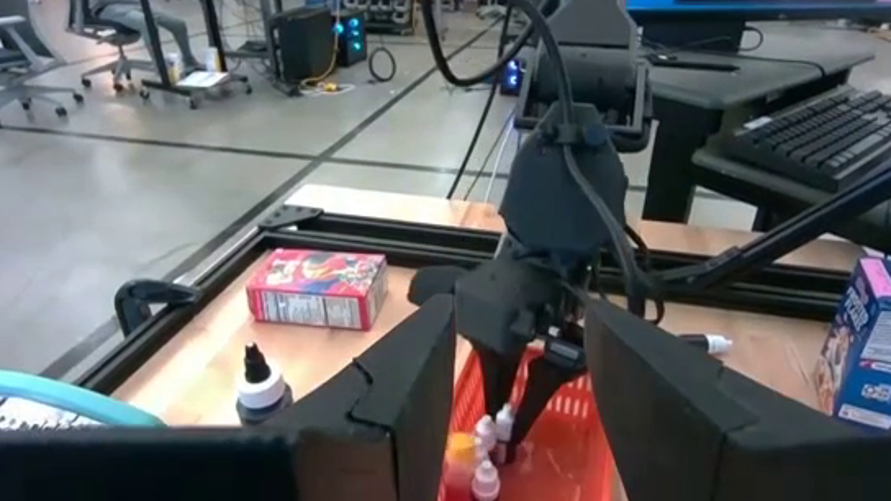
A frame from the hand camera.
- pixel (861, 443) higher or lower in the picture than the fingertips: lower
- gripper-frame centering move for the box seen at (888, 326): right 28 cm, down 13 cm
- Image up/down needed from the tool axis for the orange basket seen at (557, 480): down
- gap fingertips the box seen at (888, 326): 38 cm
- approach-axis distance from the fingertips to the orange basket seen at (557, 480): 19 cm
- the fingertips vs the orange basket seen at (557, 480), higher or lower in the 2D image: higher
